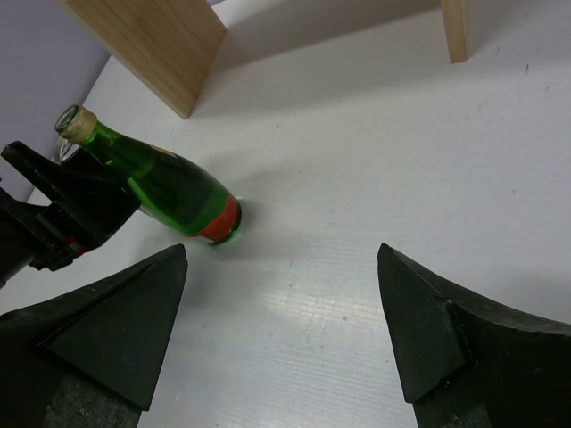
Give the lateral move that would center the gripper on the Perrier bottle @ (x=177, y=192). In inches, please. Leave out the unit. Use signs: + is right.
-4.0
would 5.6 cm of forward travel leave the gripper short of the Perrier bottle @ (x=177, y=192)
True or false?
True.
